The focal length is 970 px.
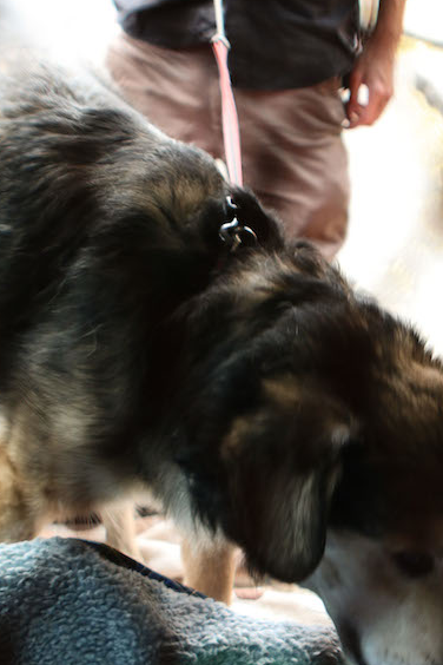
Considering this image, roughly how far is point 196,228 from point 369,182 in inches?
25.2

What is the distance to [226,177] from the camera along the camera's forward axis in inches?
52.1

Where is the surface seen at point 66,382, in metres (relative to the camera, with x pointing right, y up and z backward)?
(-0.18, -0.06, -1.16)

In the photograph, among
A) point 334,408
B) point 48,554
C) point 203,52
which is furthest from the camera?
point 203,52

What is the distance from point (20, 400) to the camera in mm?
1225

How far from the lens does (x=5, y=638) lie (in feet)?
3.42

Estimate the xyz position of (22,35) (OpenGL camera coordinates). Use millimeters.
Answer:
(-298, 446, -1513)

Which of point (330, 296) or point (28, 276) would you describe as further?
point (28, 276)

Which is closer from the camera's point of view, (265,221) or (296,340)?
(296,340)

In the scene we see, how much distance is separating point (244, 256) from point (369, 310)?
159mm

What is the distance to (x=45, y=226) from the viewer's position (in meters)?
1.22

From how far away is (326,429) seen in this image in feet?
2.95

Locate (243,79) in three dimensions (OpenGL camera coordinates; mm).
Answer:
(33, 365, -1427)

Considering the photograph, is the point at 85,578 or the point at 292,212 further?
the point at 292,212

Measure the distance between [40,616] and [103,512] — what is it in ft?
1.13

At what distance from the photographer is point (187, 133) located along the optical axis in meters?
1.50

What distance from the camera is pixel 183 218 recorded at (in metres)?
1.15

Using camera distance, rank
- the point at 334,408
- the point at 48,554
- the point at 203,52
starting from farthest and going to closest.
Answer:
1. the point at 203,52
2. the point at 48,554
3. the point at 334,408

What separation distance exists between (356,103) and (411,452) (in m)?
0.77

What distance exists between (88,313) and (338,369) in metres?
0.33

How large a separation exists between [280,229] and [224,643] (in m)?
0.49

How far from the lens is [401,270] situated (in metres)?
1.79

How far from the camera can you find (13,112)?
52.4 inches
